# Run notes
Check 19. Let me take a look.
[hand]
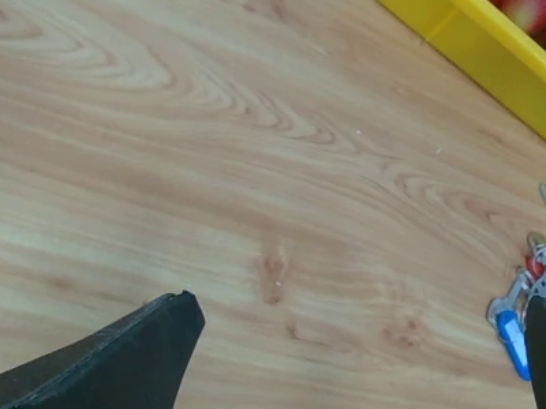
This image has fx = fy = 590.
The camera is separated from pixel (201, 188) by 13 inches.
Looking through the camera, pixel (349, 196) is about 14 inches away.
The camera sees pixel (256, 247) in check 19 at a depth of 13 inches.
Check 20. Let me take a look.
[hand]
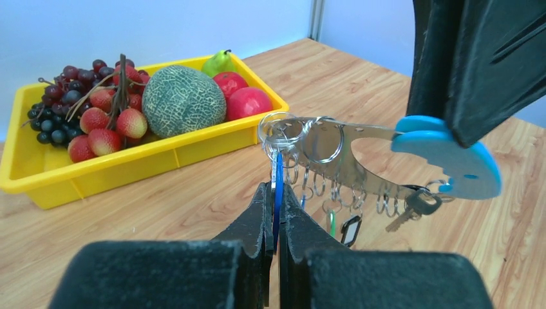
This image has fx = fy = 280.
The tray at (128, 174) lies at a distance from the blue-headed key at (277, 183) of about 13 inches.
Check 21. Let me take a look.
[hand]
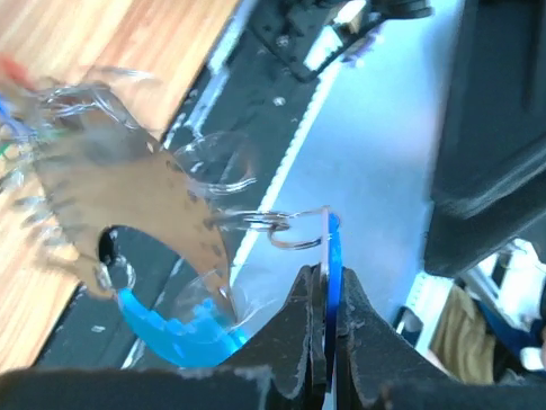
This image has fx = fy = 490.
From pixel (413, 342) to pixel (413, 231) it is 7 inches.
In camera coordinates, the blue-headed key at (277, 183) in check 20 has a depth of 5 inches.
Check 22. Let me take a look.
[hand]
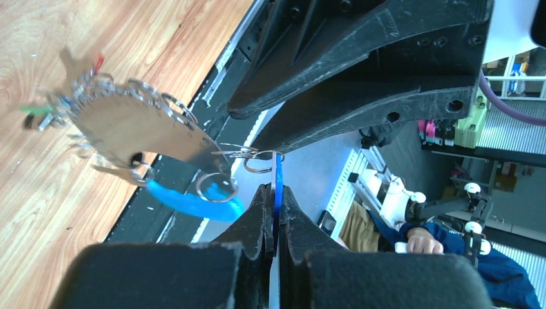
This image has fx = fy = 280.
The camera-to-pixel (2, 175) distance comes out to 11 inches.
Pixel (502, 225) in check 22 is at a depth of 155 inches.
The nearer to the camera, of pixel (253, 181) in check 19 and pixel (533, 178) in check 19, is pixel (253, 181) in check 19.
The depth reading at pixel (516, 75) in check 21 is 5 inches.
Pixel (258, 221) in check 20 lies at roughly 4 inches from the camera.
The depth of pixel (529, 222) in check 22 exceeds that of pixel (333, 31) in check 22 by 140 inches.
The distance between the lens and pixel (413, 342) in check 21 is 29 inches.
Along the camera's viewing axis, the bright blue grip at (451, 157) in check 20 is 5 inches out.
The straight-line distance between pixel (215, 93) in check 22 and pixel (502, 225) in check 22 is 194 inches.
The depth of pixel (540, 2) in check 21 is 5 inches.
